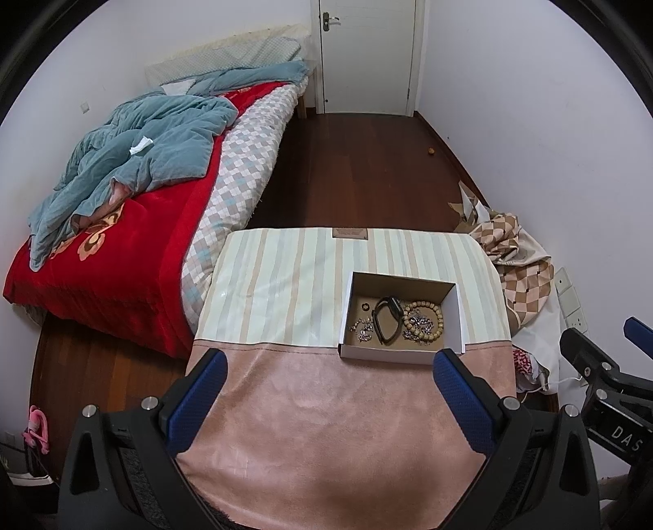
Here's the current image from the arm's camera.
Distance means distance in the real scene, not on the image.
How much is the distance from pixel column 155, row 168 to pixel column 402, row 304?
=> 0.75 m.
What's the range from the camera to pixel column 356, row 356?
=> 0.36 m.
which one closer to camera, pixel column 430, row 78 or pixel column 155, row 168?
=> Pixel column 155, row 168.
From pixel column 326, row 64, how far is pixel column 356, row 356?
=> 2.24 m.
In terms of distance to the camera, which is greater: pixel column 335, row 210 or pixel column 373, row 144?
=> Pixel column 373, row 144.
Pixel column 402, row 304 is how far from the camera?
=> 0.42 m.
How far back from the lens is pixel column 326, row 64?
=> 1.54 m.
